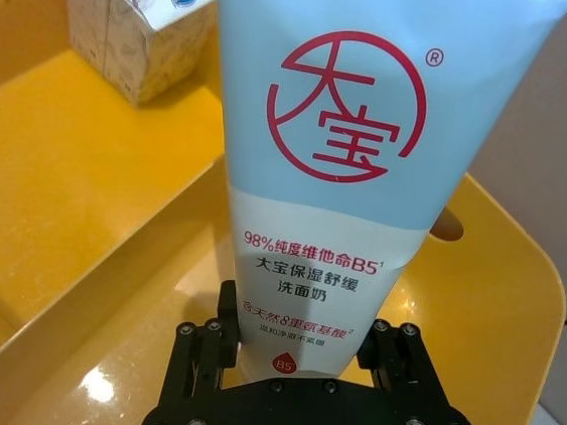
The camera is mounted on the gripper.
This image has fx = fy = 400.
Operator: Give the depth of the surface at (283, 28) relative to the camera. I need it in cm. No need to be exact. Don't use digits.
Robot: Nine centimetres
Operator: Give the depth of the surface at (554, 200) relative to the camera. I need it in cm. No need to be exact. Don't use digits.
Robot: Twenty-two centimetres
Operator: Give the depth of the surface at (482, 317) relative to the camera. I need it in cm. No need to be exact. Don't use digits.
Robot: Twenty-eight centimetres
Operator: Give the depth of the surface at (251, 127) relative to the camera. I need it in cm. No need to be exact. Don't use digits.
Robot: Ten centimetres
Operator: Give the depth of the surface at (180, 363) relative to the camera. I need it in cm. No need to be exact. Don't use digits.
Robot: Thirteen centimetres
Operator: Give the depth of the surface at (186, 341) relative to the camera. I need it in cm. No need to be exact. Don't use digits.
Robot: Fourteen centimetres
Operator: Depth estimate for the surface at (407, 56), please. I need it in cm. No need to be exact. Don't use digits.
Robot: Nine centimetres
